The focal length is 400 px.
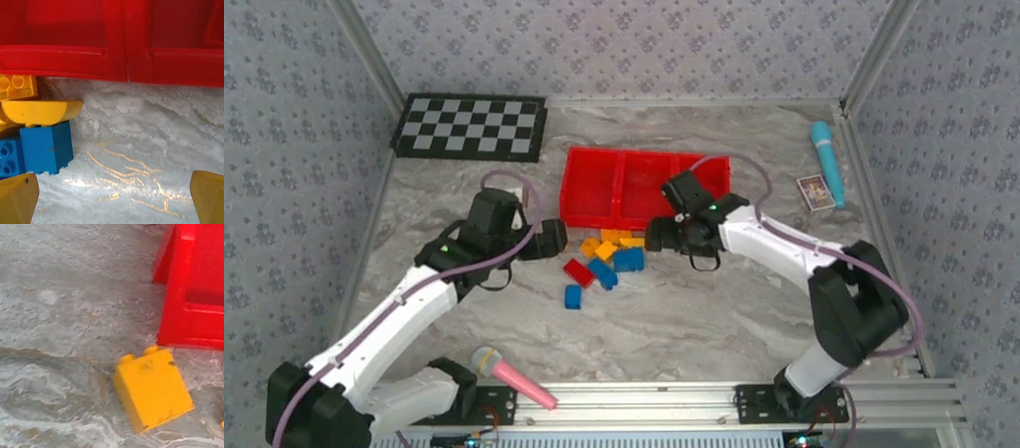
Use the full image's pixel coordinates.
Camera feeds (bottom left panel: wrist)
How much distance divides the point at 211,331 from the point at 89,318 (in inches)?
3.13

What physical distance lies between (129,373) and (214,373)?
0.070 meters

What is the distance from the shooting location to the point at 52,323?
0.845ft

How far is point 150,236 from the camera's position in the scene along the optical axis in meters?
0.287

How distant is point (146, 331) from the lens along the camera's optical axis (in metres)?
0.262

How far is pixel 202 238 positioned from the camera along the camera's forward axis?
288 mm

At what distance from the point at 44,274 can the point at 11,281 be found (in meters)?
0.020

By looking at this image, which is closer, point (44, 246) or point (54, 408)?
point (54, 408)

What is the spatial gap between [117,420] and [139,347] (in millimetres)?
49

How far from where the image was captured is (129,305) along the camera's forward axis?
0.267m

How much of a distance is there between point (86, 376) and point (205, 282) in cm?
10.6

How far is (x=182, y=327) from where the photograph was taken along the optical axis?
0.225m

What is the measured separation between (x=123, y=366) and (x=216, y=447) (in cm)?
8.3

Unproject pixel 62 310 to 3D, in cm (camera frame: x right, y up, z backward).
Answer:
(-3.0, 1.5, -26.1)

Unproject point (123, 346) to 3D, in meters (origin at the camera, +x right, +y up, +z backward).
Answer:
(0.007, -0.007, -0.257)

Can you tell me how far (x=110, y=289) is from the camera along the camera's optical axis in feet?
0.884

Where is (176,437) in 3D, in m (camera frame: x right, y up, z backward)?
(0.040, -0.063, -0.240)

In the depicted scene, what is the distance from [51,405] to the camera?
240mm

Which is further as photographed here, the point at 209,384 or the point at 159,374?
the point at 209,384

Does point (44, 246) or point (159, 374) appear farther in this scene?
point (44, 246)

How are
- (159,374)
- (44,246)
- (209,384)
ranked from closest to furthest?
(159,374)
(209,384)
(44,246)

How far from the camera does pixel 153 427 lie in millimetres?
221

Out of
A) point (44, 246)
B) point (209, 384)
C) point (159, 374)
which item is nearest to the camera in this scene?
point (159, 374)
